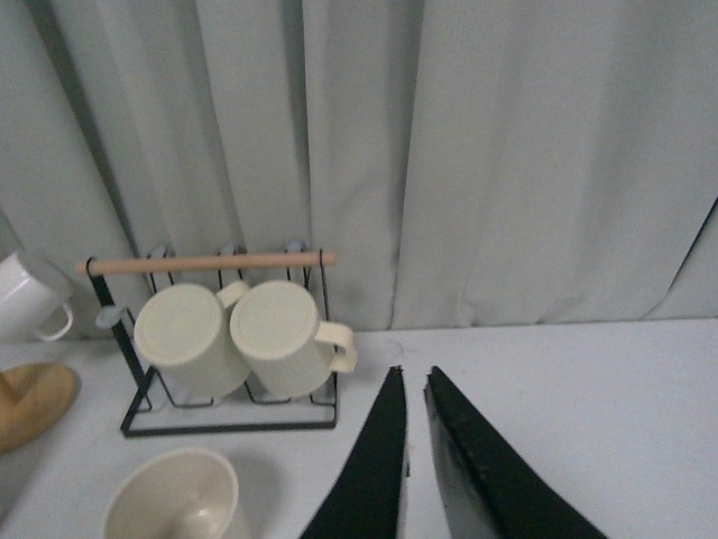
pixel 222,392 vs pixel 626,317 nearer:
pixel 222,392
pixel 249,44 vs pixel 611,375 nearer:
pixel 249,44
Distance (pixel 675,253, pixel 661,401):
16.5 cm
viewer distance to pixel 637,277:
52.2 cm
depth reading for pixel 661,401:
48.5 cm
